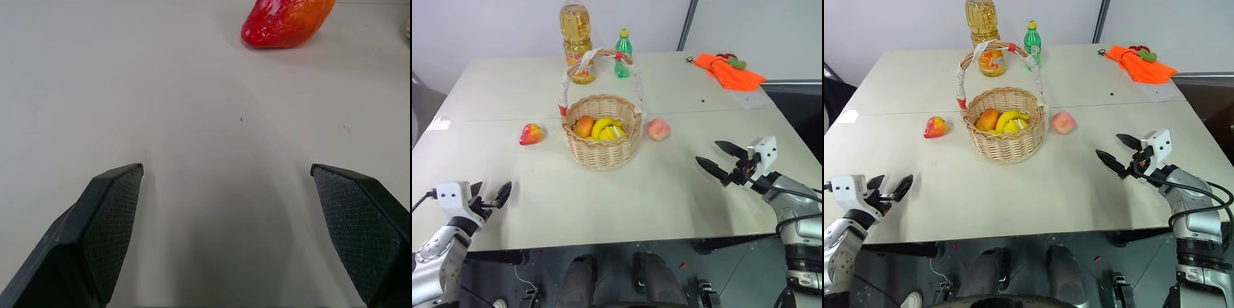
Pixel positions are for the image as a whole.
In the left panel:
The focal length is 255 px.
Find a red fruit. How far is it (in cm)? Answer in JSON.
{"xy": [287, 22], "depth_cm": 18.1}
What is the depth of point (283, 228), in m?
0.102
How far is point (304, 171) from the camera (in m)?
0.119
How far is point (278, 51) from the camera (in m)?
0.194
